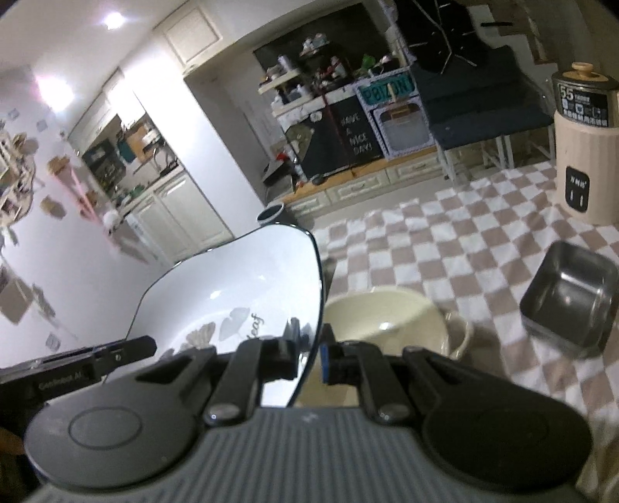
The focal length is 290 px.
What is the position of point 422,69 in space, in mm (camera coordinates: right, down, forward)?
(704, -1212, 1399)

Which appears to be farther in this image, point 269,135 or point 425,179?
point 269,135

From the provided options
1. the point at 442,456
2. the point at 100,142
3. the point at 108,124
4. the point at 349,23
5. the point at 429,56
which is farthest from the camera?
the point at 100,142

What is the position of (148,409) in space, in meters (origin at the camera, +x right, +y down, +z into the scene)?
(-0.036, 0.033, 0.052)

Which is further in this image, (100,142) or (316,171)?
(100,142)

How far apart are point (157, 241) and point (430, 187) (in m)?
2.664

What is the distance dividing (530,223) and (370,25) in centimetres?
209.2

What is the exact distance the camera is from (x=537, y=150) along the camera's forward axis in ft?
4.769

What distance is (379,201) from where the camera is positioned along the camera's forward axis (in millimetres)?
2072

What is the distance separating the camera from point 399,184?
2.018 m

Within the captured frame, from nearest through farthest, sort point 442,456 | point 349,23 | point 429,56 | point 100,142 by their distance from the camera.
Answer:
point 442,456 < point 429,56 < point 349,23 < point 100,142

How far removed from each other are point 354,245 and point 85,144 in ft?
10.551

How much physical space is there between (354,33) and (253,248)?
2241 mm

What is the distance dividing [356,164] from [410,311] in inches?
75.32

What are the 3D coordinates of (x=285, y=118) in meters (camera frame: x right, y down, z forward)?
(-0.177, -1.056, 1.910)

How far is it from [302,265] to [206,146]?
218.7 centimetres

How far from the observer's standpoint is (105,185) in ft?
9.564

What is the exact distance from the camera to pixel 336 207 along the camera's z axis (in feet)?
7.308

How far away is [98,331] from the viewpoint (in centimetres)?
91.4

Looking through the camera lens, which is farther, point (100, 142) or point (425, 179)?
point (100, 142)

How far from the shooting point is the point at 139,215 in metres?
2.592

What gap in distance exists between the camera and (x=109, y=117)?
6.404 feet

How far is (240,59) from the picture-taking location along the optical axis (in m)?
1.903
